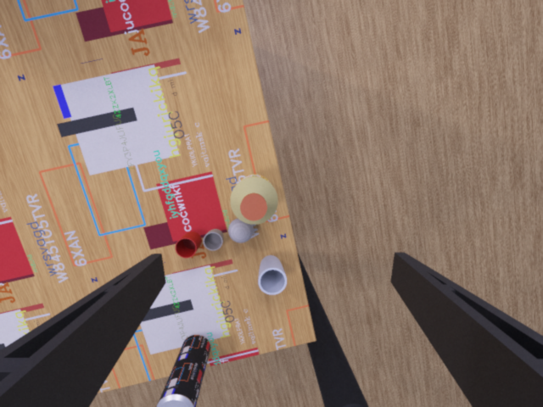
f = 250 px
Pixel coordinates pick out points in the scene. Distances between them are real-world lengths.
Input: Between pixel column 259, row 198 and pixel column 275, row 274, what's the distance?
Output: 22.8 centimetres
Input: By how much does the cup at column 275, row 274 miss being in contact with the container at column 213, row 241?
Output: 7.6 centimetres
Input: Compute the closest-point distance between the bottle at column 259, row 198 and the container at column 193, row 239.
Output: 9.5 centimetres
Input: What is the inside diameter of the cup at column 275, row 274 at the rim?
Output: 3.9 centimetres
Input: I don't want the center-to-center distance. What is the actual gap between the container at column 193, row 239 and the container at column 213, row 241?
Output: 0.9 centimetres
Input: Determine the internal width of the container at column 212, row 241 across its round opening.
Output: 2.9 centimetres
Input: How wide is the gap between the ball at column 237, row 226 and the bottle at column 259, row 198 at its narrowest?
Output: 1.6 centimetres
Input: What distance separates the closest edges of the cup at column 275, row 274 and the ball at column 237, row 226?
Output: 4.7 centimetres
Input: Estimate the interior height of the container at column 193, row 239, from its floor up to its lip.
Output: 3.9 centimetres
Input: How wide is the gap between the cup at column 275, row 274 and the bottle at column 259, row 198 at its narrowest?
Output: 8.5 centimetres
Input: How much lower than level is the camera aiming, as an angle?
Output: 81°
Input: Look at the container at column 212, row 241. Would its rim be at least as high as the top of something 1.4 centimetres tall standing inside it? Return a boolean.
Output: True
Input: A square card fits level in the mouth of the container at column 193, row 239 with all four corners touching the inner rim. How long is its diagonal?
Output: 3.2 centimetres
